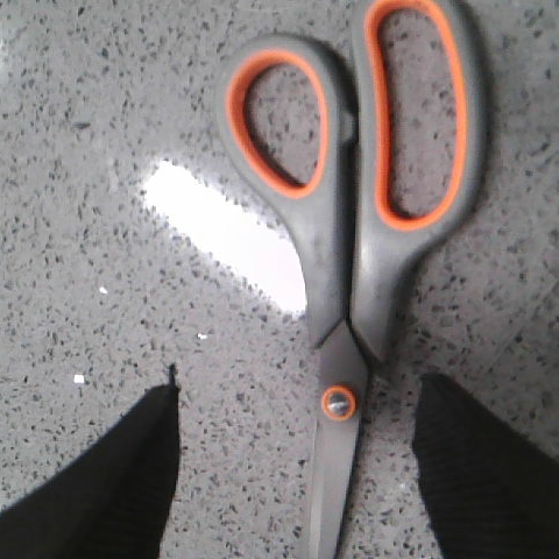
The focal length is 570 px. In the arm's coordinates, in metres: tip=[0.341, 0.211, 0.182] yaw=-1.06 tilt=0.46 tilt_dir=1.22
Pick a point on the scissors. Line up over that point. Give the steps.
Scissors: pixel (359, 247)
Where the gripper would land: (358, 369)
Gap right in the image: about 0.002 m
Gap up in the image: about 0.036 m
Image right, in the arm's axes = (cos(yaw), sin(yaw)) = (cos(-1.06), sin(-1.06)) = (0.489, -0.872)
Image up, in the arm's axes = (-sin(yaw), cos(yaw)) = (0.872, 0.489)
Move = gap right * image right + gap up * image up = 0.002 * (0.489, -0.872) + 0.036 * (0.872, 0.489) = (0.032, 0.016) m
New position = tip + move = (0.341, 0.211) + (0.032, 0.016) = (0.373, 0.227) m
Length of the move = sqrt(0.032^2 + 0.016^2) = 0.036 m
Already lined up (within 0.02 m)? 0.036 >= 0.02, so no
